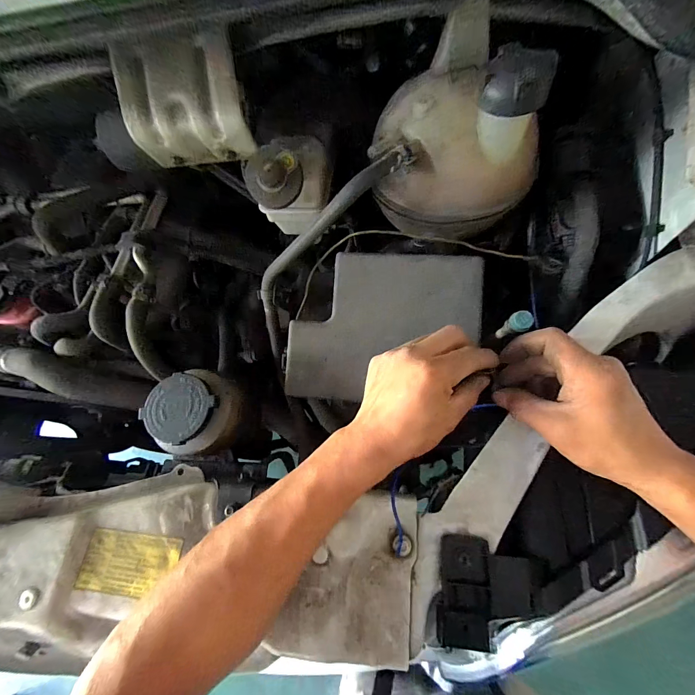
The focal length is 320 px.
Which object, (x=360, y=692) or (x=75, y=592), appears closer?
(x=75, y=592)

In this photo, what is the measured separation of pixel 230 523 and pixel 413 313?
258 millimetres

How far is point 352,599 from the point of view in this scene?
0.893 feet

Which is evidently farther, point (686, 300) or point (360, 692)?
point (360, 692)

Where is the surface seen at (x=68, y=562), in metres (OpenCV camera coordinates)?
(-0.258, 0.199, 0.295)

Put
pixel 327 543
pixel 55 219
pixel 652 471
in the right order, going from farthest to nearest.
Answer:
pixel 55 219
pixel 327 543
pixel 652 471

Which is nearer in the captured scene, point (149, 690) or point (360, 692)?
point (149, 690)

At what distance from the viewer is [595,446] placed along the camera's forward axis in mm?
229

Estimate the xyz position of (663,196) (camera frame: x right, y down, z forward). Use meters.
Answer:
(0.325, -0.155, 0.328)

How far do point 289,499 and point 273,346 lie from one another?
0.25 m

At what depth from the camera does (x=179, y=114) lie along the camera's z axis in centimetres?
30.6

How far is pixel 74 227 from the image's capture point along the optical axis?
47.7 cm

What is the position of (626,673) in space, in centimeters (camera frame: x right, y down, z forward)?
(90.3, 105.4, 103.3)

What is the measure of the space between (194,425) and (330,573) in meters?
0.18

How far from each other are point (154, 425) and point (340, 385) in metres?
0.19

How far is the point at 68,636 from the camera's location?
296 mm

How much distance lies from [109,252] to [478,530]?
2.063 ft

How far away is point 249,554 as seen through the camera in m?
0.22

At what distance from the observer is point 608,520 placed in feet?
0.88

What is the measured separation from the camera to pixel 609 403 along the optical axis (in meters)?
0.22

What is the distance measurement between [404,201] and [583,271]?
0.21 meters

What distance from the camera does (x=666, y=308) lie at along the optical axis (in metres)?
0.31

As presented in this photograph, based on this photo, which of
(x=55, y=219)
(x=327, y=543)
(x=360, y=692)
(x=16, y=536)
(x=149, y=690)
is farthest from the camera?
(x=360, y=692)
